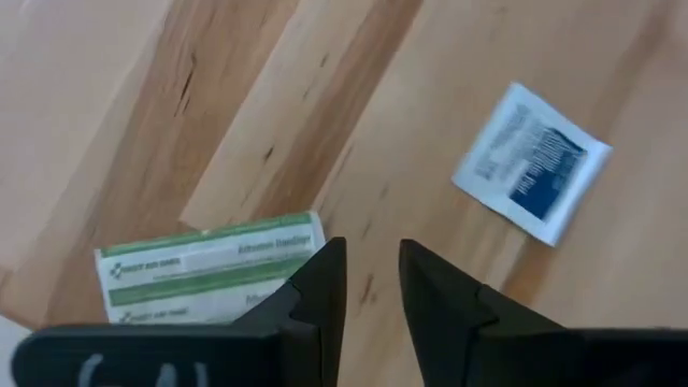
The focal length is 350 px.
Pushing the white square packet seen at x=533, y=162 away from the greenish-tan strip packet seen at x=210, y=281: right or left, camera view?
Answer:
right
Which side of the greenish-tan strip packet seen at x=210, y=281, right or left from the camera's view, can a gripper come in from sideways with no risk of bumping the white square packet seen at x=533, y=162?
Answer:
left
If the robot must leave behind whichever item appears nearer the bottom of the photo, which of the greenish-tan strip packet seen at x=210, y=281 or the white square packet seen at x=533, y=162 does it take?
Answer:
the white square packet
